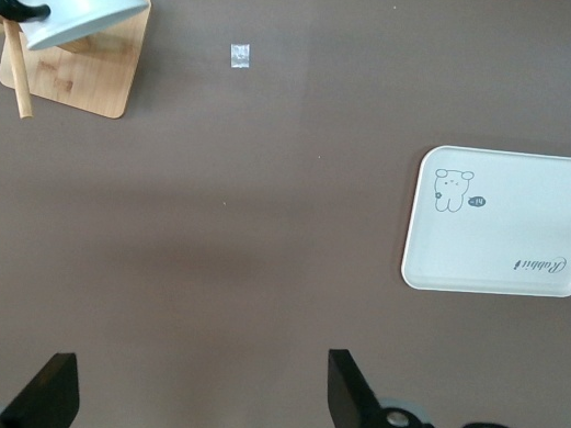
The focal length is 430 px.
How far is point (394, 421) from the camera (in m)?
0.102
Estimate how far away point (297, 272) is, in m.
0.633
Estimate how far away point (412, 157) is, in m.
0.610
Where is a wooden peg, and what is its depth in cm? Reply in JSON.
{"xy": [13, 41], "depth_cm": 32.4}
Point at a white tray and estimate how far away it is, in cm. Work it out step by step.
Location: (495, 222)
Opposite edges: (490, 292), (498, 151)
Span in the image = sqrt((498 - 490)^2 + (292 - 151)^2) = 141 px
Real span: about 22.1 cm
Depth = focal length * real span / span in the image = 430 * 22.1 / 141 = 67.4 cm
